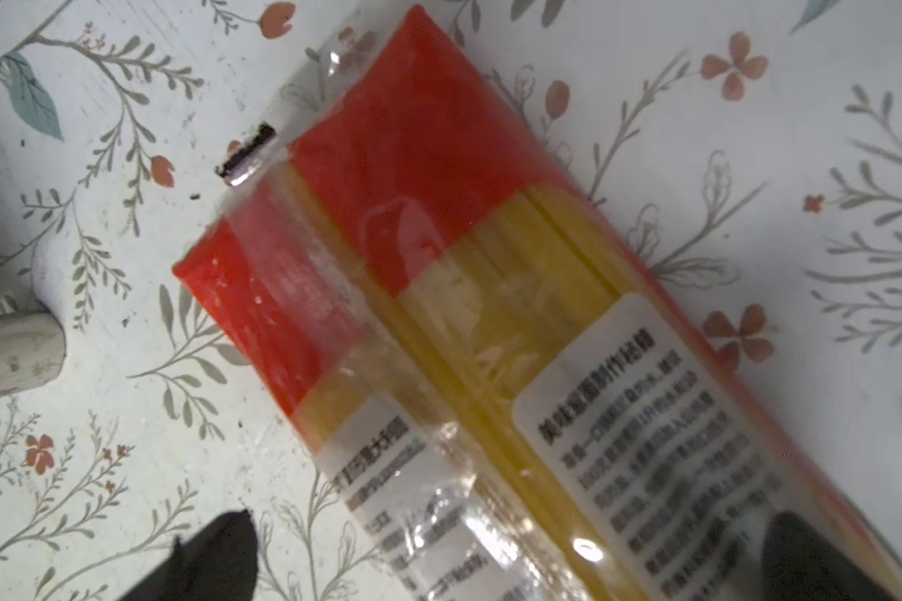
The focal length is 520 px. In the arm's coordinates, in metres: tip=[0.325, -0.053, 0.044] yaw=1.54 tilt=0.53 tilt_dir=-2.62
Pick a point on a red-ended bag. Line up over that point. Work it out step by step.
Red-ended bag: pixel (517, 389)
Where the gripper would land: (510, 527)
Offset right in the picture ≈ 0.001 m
Offset up in the picture ≈ 0.026 m
Picture right, in the arm's axes = (cos(yaw), sin(yaw)) = (cos(1.54), sin(1.54)) = (0.031, 1.000)
Picture up, in the arm's axes = (-sin(yaw), cos(yaw)) = (-1.000, 0.031)
Move = offset right × picture right + offset up × picture up = 0.001 × (0.031, 1.000) + 0.026 × (-1.000, 0.031) = (-0.026, 0.002) m
New position = tip + move = (0.325, -0.053) + (-0.026, 0.002) = (0.299, -0.051) m
Length of the move = √((-0.026)² + 0.002²) = 0.026 m
Lined up before moving (within 0.02 m)? 0.026 ≥ 0.02, so no
